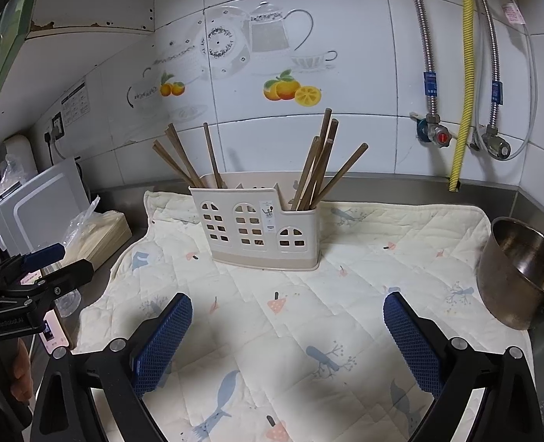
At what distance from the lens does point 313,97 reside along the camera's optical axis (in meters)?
0.363

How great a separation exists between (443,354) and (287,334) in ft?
0.780

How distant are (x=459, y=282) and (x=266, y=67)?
0.480 m

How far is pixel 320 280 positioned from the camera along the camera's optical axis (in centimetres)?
34.6

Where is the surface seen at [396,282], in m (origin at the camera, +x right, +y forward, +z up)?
(0.185, 0.313, -0.092)

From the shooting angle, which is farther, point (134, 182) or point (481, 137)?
point (134, 182)

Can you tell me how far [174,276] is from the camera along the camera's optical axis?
0.391m

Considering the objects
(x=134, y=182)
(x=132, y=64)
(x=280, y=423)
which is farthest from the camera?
(x=134, y=182)

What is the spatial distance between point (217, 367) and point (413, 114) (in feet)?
1.567

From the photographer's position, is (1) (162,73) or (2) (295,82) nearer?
(2) (295,82)

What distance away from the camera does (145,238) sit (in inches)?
19.46

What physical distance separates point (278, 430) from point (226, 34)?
1.878 feet

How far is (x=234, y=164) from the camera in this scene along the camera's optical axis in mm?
465

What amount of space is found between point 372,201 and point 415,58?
0.911 ft

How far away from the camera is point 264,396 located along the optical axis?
201 millimetres

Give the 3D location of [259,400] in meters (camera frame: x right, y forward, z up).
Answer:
(-0.016, 0.198, -0.186)

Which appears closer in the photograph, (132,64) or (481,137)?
(481,137)

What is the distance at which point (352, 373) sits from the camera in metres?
0.209

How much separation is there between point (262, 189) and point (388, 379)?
10.84 inches

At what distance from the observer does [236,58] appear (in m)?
0.353

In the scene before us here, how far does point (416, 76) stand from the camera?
0.292m

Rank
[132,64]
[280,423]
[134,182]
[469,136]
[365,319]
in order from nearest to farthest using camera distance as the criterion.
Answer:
[280,423] < [365,319] < [469,136] < [132,64] < [134,182]

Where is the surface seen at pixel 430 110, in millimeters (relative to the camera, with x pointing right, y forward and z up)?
(251, 292, 183)
